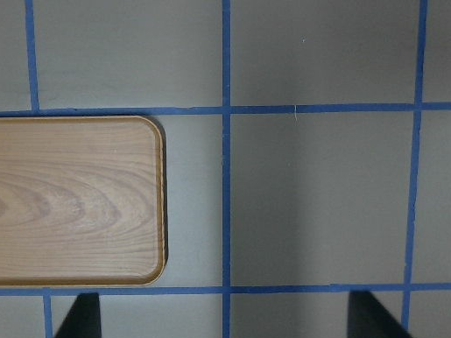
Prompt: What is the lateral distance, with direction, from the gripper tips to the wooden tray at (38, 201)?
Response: 8.2 inches to the left

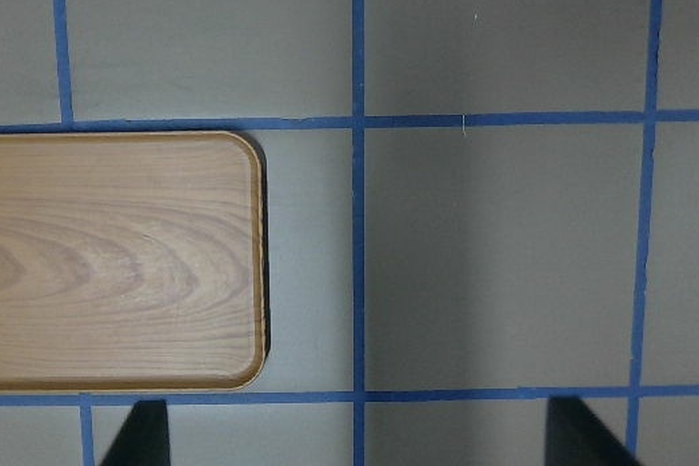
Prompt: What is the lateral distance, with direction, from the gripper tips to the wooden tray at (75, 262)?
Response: 8.2 inches to the left

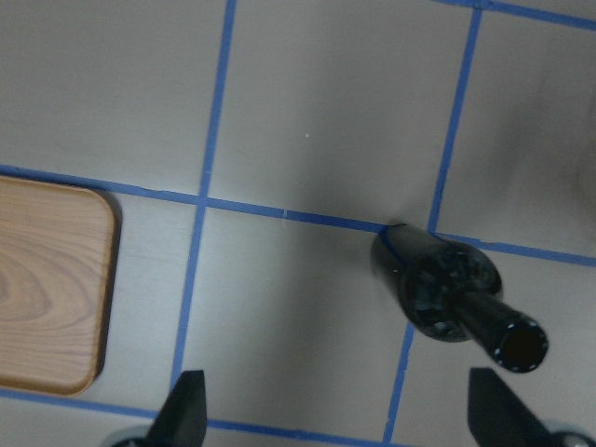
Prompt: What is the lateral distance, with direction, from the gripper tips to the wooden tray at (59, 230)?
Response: 10.4 inches to the left

